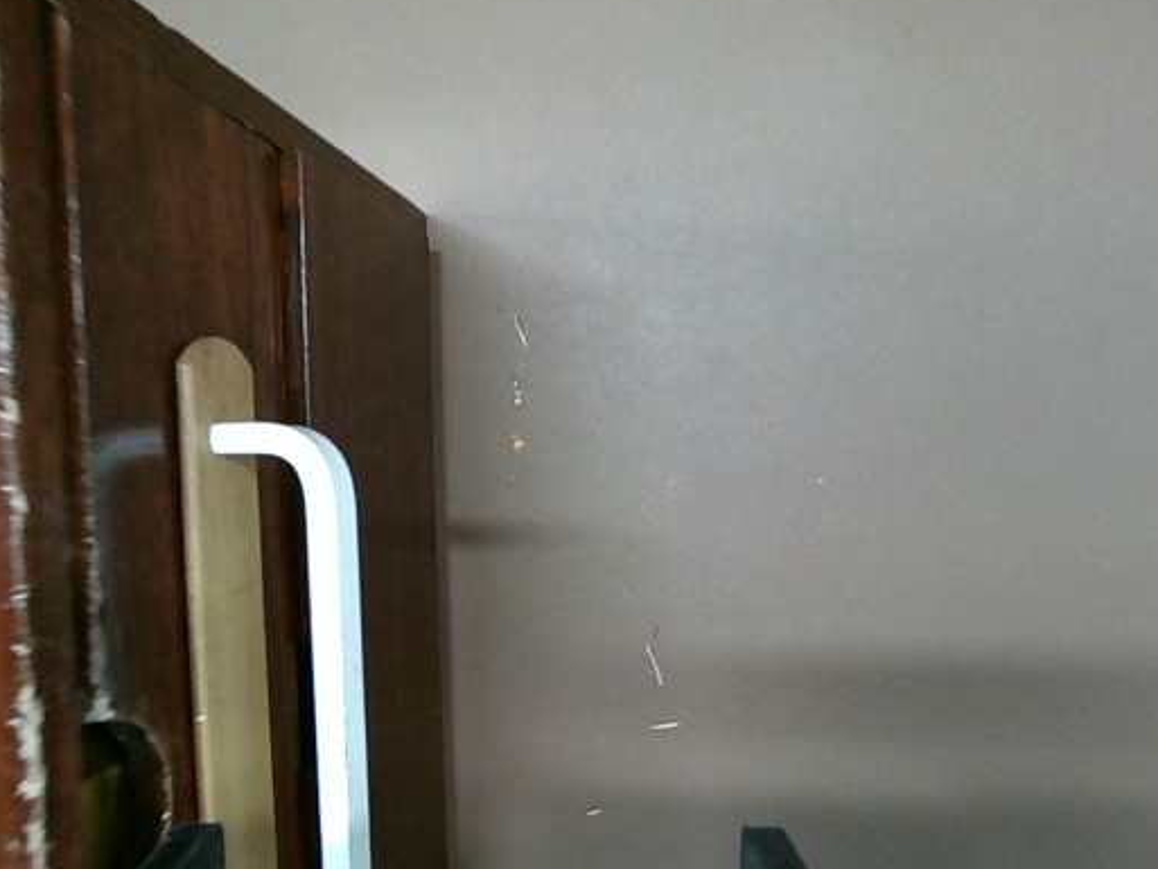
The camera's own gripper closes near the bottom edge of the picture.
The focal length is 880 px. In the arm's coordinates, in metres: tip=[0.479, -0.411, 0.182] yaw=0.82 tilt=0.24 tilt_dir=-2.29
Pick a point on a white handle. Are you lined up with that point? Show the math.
White handle: pixel (323, 475)
Where the gripper would land: (626, 628)
Error right in the image ≈ -0.046 m
Error up in the image ≈ 0.069 m
Image right, in the arm's axes = (cos(yaw), sin(yaw)) = (cos(0.82), sin(0.82)) = (0.682, 0.731)
Image up, in the arm's axes = (-sin(yaw), cos(yaw)) = (-0.731, 0.682)
Move = error right * image right + error up * image up = -0.046 * (0.682, 0.731) + 0.069 * (-0.731, 0.682) = (-0.082, 0.013) m
Goal = tip + move = (0.479, -0.411) + (-0.082, 0.013) = (0.397, -0.398) m
Distance to move = sqrt((-0.082)^2 + 0.013^2) = 0.083 m
Lined up (within 0.02 m)? 0.083 >= 0.02, so no
